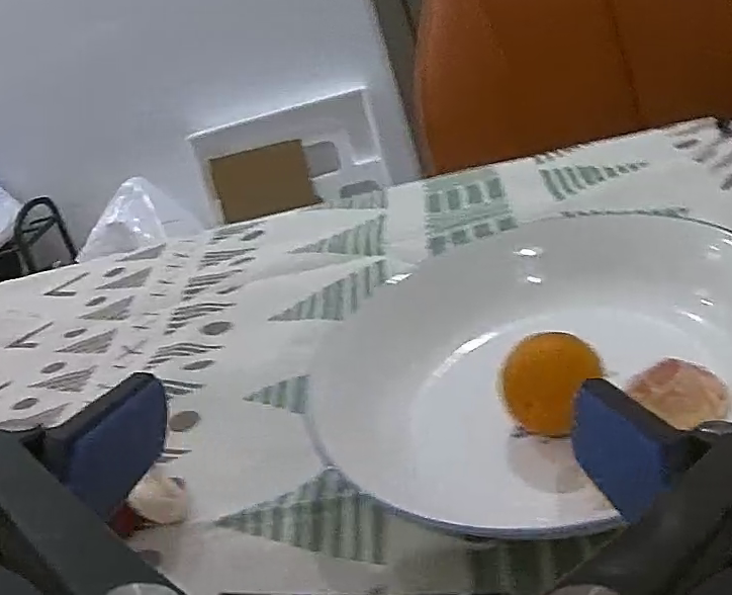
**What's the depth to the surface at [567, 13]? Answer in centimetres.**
Roughly 74.8 centimetres from the viewpoint.

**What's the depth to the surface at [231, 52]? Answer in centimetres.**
Roughly 173.5 centimetres from the viewpoint.

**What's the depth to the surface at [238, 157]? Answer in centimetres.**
Roughly 181.1 centimetres from the viewpoint.

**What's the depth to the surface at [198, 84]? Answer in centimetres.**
Roughly 178.1 centimetres from the viewpoint.

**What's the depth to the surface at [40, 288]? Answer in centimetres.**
Roughly 63.4 centimetres from the viewpoint.

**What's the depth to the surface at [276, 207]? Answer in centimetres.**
Roughly 185.3 centimetres from the viewpoint.

